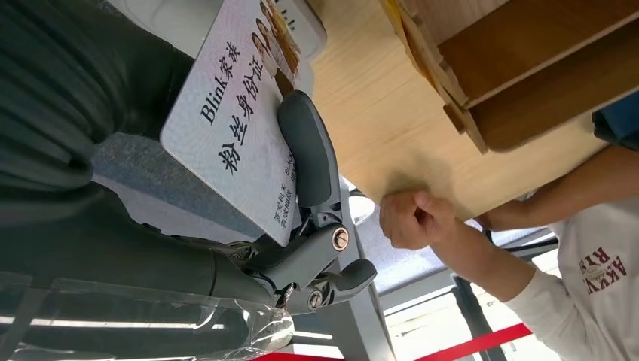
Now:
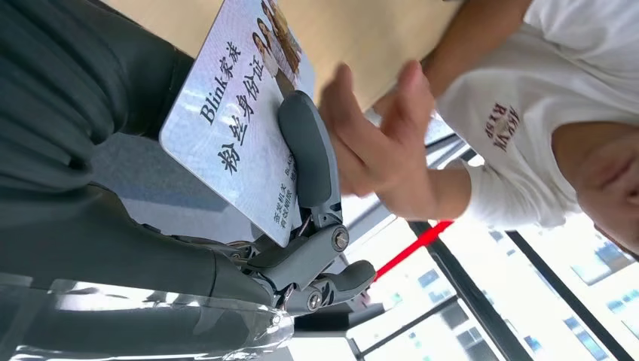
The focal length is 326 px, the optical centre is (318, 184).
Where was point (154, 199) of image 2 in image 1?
[218, 221]
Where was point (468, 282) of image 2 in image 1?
out of view
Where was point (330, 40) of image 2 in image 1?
[460, 156]
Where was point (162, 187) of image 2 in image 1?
[228, 212]
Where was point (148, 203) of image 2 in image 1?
[211, 223]
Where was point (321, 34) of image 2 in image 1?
[454, 149]
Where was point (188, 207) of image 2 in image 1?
[245, 234]
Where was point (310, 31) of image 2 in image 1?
[443, 146]
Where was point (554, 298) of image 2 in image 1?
out of view
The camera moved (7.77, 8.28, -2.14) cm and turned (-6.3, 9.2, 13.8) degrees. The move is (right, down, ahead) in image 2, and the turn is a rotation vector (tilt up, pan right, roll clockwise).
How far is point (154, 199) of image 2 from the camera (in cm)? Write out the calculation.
Match in image 1: (218, 221)
Lens distortion: small
Without the rotation = (218, 221) rotated by (6.3, -9.2, -13.8) degrees = (167, 217)
Parallax in y = 217 − 199 = 18 px
Pixels from centre = 217 − 184 = 33 px
Depth = (focal length × move down − pixels from centre × move ahead) / parallax = (326 × 8.28 − 33 × (-2.14)) / 18 = (2699.28 − (-70.62)) / 18 = 2769.9 / 18 = 153.9 cm
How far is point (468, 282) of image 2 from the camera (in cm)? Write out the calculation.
Match in image 1: out of view, so can't triangulate
Depth by eye ≈ 273.5 cm
